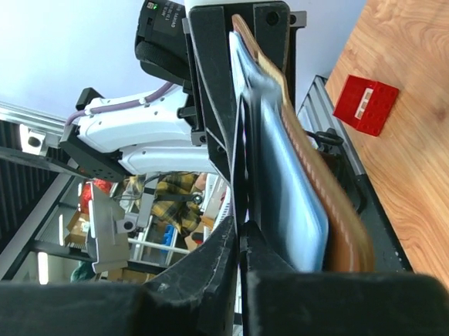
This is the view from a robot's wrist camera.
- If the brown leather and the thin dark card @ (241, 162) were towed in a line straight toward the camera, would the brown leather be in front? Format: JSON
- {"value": "yes"}
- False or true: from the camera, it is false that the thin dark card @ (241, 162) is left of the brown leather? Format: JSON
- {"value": "false"}
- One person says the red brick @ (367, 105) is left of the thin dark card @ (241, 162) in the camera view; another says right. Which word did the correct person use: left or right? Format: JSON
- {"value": "right"}
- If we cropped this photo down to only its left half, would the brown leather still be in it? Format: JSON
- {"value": "no"}
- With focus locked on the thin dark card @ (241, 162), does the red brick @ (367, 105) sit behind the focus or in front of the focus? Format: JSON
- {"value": "behind the focus"}
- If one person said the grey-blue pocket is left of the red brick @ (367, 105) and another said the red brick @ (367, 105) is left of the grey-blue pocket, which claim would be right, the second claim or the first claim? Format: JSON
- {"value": "the first claim"}
